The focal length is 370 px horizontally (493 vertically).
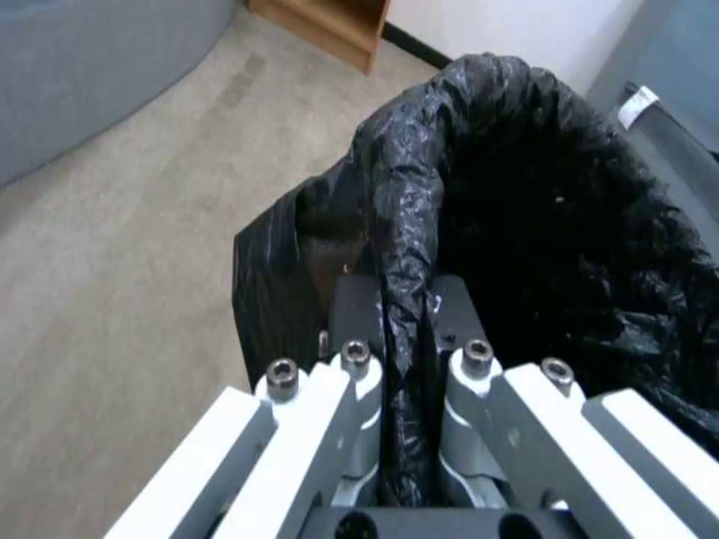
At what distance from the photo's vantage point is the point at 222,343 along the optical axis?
512 mm

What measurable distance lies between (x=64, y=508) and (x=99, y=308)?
0.187 metres

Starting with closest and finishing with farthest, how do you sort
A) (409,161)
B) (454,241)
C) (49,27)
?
1. (409,161)
2. (454,241)
3. (49,27)

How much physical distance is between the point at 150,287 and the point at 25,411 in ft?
0.563

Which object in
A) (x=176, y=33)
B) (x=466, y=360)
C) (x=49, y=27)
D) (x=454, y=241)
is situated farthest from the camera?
(x=176, y=33)

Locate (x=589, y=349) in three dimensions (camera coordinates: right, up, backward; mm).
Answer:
(141, -36, -222)

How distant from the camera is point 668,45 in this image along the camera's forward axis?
1174mm

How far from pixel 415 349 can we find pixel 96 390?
0.471 metres

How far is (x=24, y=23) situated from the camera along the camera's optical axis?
45.8cm

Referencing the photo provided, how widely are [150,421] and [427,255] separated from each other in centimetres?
44.3

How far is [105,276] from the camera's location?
1.645 feet

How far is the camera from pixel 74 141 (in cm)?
58.9

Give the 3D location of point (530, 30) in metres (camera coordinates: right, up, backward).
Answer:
(0.634, 0.665, -1.341)

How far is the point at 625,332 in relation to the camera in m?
0.210

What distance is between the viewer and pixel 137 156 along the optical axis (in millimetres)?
637

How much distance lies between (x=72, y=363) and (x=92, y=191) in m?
0.235

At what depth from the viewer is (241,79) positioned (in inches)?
34.92

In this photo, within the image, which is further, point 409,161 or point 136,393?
point 136,393

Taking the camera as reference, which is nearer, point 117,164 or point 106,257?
point 106,257

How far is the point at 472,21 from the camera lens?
135.0 cm

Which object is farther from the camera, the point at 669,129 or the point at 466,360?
the point at 669,129

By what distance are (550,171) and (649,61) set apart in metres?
1.414

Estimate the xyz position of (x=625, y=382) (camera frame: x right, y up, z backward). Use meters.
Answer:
(0.153, -0.049, -0.209)
